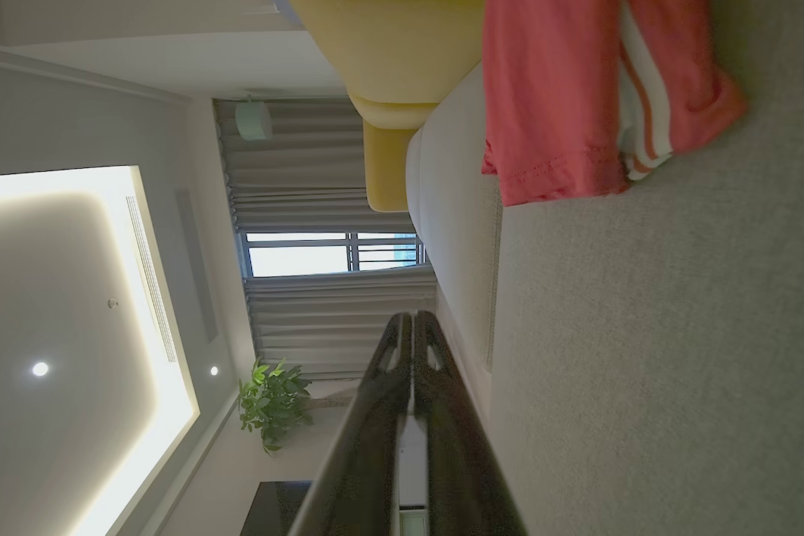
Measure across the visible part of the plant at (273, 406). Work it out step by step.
Real size ≈ 57.8 cm
Edge pixels: (239, 409), (304, 405)
Apparent size = √((304 − 239)² + (409 − 405)²) = 65 px
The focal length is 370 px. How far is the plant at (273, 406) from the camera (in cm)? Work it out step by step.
Depth = focal length × real size ÷ apparent size = 370 × 57.8 ÷ 65 = 329.0 cm
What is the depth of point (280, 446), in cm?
331.4
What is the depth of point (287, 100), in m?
3.32
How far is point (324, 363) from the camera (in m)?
4.24
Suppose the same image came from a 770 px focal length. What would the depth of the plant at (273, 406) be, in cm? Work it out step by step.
Depth = focal length × real size ÷ apparent size = 770 × 57.8 ÷ 65 = 684.7 cm
